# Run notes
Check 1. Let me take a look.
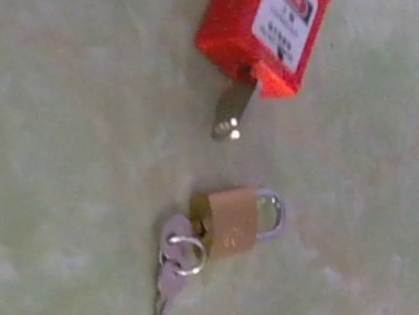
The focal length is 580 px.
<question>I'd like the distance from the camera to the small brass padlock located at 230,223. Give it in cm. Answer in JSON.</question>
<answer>{"result_cm": 21.0}</answer>
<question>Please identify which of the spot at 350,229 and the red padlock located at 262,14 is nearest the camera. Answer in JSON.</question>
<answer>{"result": "red padlock located at 262,14"}</answer>
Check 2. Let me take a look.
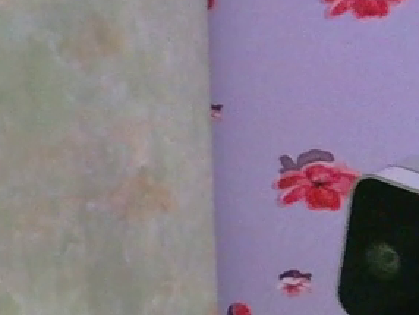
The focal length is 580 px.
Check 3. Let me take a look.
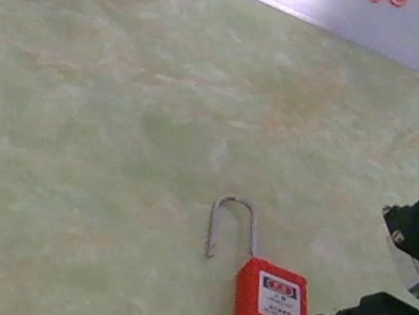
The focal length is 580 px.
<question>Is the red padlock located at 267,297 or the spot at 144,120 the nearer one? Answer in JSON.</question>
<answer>{"result": "red padlock located at 267,297"}</answer>
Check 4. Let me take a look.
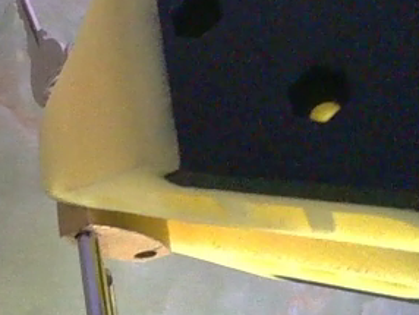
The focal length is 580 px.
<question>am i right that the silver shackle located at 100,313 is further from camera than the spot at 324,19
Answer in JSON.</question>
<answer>{"result": true}</answer>
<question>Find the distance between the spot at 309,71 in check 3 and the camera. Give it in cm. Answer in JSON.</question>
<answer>{"result_cm": 57.5}</answer>
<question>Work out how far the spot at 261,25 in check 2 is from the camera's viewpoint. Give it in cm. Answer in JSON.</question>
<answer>{"result_cm": 87.3}</answer>
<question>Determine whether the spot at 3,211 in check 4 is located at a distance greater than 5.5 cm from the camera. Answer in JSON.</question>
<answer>{"result": true}</answer>
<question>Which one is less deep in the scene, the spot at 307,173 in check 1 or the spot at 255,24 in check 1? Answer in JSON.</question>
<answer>{"result": "spot at 255,24 in check 1"}</answer>
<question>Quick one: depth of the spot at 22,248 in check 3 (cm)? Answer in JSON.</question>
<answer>{"result_cm": 30.5}</answer>
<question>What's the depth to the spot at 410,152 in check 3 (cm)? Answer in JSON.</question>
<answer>{"result_cm": 56.0}</answer>
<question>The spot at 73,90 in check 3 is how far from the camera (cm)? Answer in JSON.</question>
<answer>{"result_cm": 40.7}</answer>
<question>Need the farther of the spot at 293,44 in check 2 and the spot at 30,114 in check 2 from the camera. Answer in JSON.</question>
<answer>{"result": "spot at 293,44 in check 2"}</answer>
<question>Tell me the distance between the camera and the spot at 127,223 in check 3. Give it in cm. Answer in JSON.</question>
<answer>{"result_cm": 35.1}</answer>
